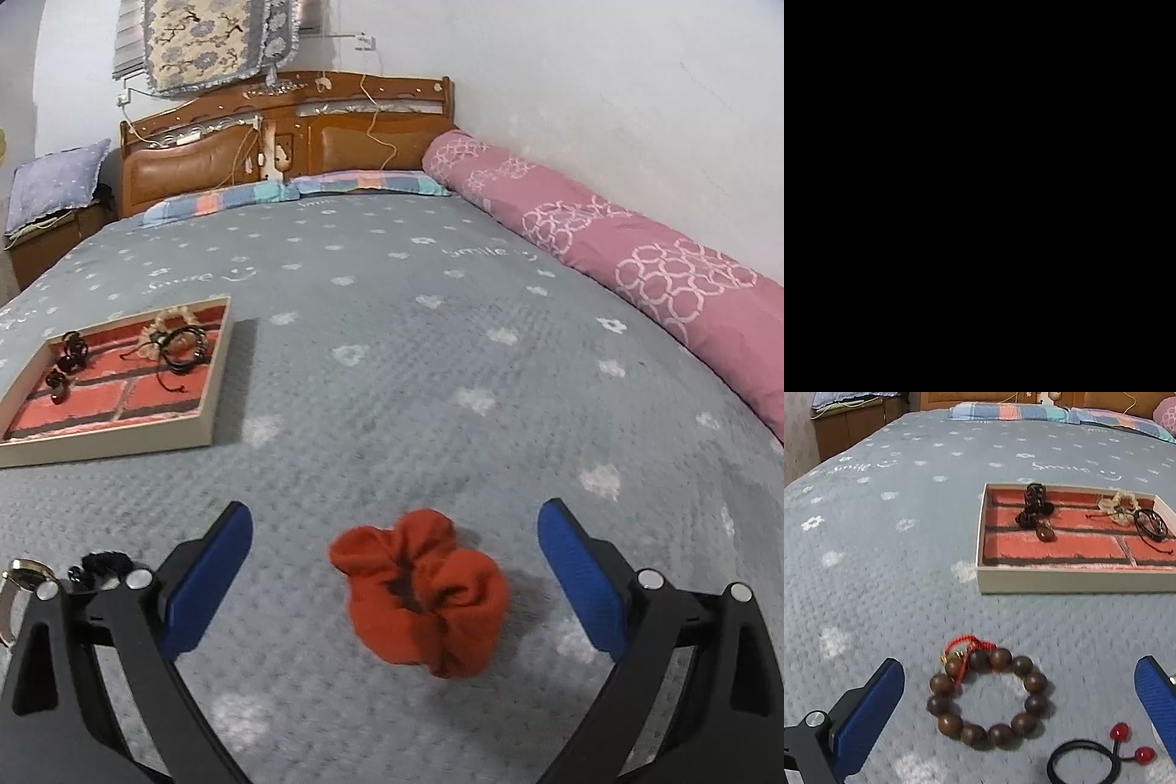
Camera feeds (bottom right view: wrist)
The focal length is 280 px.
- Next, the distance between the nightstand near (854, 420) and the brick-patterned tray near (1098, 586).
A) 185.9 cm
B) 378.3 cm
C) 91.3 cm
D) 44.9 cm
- A
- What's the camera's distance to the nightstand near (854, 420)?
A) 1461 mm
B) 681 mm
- A
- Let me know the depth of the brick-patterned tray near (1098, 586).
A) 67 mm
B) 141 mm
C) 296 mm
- C
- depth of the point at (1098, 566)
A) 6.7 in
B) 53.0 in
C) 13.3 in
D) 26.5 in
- C
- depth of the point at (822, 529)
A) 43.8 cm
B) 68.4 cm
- A
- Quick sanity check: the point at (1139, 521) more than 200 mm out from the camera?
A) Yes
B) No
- A
